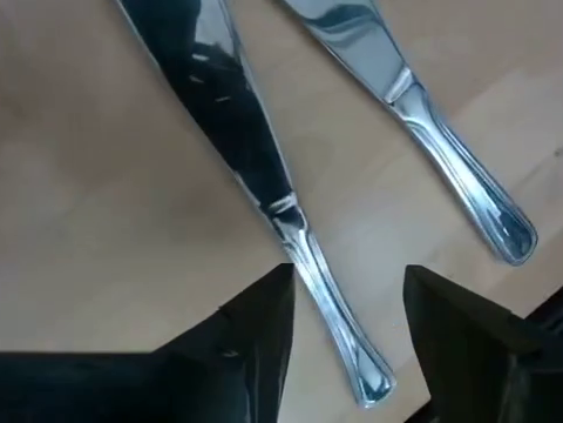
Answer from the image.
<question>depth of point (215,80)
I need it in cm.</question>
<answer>approx. 9.8 centimetres</answer>
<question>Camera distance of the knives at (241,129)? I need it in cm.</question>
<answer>approx. 10.5 centimetres</answer>
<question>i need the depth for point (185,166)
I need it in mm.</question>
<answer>approx. 106 millimetres</answer>
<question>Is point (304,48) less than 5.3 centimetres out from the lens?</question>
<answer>no</answer>
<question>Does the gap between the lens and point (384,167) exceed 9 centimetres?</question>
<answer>yes</answer>
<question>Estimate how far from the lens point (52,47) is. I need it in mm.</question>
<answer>approx. 85 millimetres</answer>
